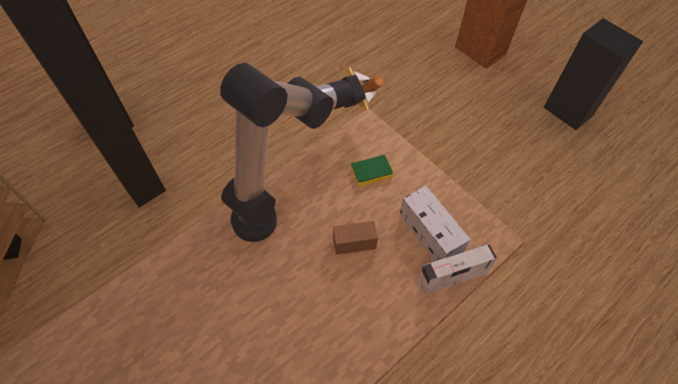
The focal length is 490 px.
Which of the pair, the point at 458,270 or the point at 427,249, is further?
the point at 427,249

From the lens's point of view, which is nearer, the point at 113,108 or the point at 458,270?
the point at 458,270

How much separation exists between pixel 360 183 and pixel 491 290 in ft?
3.61

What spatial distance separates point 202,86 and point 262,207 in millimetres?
1811

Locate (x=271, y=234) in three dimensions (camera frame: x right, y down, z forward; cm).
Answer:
(-17.5, 10.9, 127.8)

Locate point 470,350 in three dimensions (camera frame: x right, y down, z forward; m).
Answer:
(0.537, 0.648, 2.013)

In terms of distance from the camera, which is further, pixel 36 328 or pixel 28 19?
pixel 36 328

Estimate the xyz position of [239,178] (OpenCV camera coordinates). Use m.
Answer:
(-0.223, -0.031, 1.105)

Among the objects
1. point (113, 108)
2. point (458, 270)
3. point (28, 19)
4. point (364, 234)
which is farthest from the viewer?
point (113, 108)

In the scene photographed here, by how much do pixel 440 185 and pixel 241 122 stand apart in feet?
2.04

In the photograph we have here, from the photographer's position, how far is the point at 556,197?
2.40m

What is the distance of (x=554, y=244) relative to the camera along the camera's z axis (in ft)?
7.45

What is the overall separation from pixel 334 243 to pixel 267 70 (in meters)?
1.85

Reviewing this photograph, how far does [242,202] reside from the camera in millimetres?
1156

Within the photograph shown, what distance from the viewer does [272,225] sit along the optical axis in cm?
125.9

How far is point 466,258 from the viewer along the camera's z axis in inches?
45.15

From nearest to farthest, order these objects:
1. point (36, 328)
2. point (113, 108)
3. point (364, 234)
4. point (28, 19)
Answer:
point (364, 234) → point (28, 19) → point (113, 108) → point (36, 328)

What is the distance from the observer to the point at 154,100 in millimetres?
2714

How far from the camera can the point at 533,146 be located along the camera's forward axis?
101.10 inches

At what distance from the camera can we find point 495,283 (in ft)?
7.11

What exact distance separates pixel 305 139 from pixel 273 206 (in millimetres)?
1399

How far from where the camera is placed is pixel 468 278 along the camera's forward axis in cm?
120.6

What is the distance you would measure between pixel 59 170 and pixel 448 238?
2109 mm
